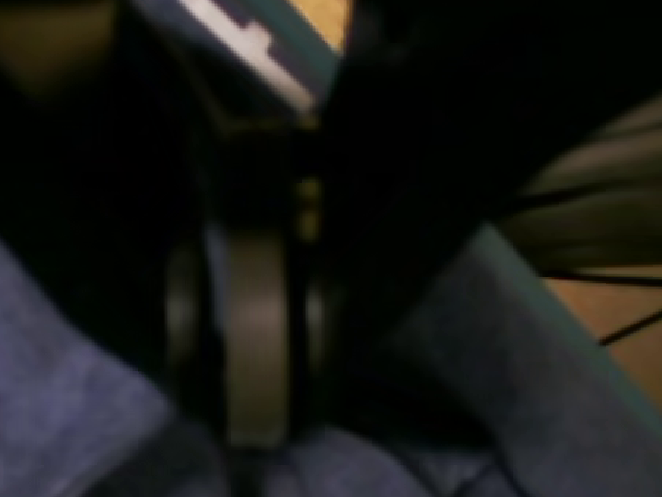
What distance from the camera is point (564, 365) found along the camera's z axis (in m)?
0.221

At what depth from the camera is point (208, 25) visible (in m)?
0.175

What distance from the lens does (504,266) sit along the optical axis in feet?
0.722

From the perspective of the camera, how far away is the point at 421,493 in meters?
0.176

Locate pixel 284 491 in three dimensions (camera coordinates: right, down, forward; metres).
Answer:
(-0.010, 0.053, 0.167)

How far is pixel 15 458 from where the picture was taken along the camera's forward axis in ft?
0.448

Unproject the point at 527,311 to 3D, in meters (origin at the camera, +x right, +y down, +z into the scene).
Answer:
(0.053, 0.017, 0.218)

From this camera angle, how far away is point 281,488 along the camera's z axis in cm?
16.6

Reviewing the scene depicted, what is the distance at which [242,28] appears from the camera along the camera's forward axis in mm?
179

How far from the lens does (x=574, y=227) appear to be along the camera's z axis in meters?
0.302

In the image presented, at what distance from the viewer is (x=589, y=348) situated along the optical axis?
23.4cm
